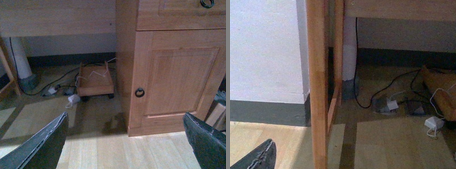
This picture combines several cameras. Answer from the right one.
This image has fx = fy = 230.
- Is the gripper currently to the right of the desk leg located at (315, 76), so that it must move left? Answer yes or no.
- yes
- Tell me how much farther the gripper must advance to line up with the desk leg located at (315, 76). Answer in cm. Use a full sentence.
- In the gripper's forward direction, the gap from the tips to the desk leg located at (315, 76) measures 36.8 cm.
